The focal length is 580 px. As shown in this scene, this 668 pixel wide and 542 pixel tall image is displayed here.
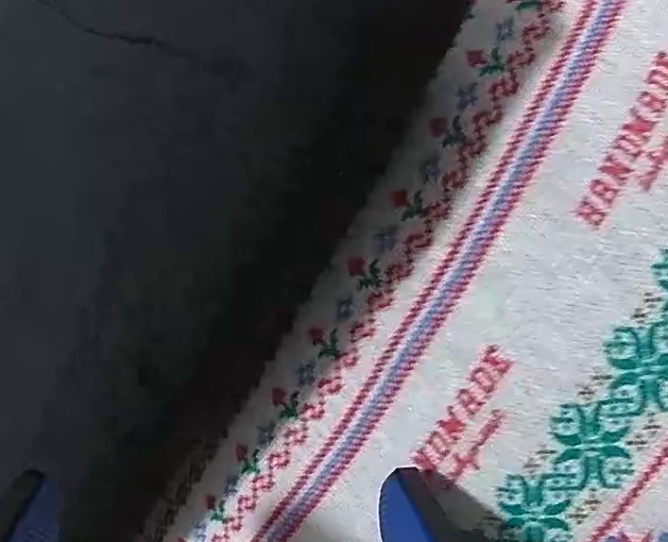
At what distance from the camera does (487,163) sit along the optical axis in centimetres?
12.5

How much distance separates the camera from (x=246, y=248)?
0.12 m

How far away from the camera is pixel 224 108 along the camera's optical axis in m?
0.12

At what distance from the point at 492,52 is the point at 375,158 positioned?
39mm

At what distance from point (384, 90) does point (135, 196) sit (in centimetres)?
6.2

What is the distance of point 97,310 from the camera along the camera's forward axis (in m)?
0.13

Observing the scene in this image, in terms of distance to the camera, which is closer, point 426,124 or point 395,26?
point 395,26

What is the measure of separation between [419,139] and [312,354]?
0.194 ft

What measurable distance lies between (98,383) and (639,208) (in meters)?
0.13

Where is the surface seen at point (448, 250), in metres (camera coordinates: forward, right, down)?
(0.128, 0.026, -0.005)

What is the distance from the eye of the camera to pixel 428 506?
10.1 cm

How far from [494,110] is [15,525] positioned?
130 mm

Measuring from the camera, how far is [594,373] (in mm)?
104

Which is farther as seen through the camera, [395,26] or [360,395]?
[360,395]

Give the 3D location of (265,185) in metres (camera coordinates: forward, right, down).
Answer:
(0.115, -0.013, -0.017)

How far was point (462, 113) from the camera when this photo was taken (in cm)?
13.1

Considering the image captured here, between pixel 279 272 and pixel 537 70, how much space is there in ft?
0.24

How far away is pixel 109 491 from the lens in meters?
0.13

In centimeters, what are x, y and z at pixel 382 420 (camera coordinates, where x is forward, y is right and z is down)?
(12.9, 1.2, 3.4)

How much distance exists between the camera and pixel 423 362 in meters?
0.13
